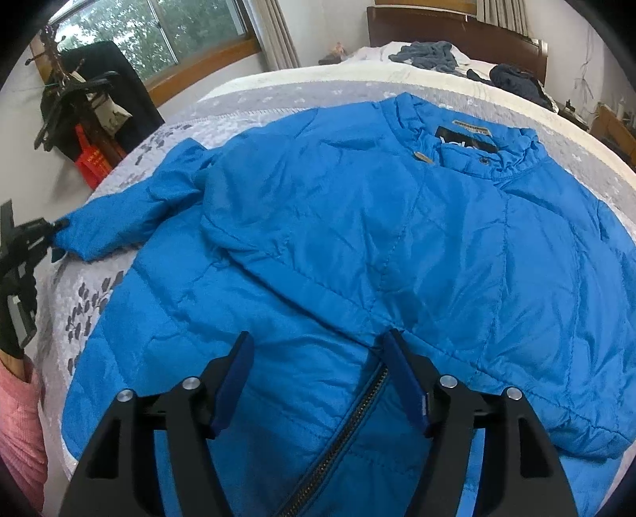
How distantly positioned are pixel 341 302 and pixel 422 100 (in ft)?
0.877

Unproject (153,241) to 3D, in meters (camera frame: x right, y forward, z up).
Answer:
(-0.148, 0.181, 0.027)

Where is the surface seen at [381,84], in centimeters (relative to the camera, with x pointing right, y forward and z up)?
(10.5, 31.3, 31.6)

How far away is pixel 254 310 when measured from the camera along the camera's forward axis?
0.426 feet

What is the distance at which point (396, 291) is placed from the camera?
0.117 metres

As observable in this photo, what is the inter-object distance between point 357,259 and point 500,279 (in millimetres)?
81

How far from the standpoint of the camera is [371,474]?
78 millimetres

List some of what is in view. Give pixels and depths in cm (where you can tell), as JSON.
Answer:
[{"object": "zipper", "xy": [349, 422], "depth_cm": 9.5}, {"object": "pink sleeve", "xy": [20, 422]}, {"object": "bed", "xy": [278, 96], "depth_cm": 35.8}]

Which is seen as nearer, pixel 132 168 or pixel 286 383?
pixel 286 383

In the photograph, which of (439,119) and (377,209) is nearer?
(377,209)

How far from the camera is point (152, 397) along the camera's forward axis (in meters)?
0.065

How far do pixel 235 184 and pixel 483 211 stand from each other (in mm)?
174

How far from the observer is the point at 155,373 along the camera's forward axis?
114 mm

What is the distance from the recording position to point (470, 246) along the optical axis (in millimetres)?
115

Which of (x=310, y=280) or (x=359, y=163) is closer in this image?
(x=310, y=280)

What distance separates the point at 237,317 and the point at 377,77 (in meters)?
0.468

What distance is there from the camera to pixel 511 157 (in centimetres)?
15.2

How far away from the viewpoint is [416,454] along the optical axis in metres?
0.079
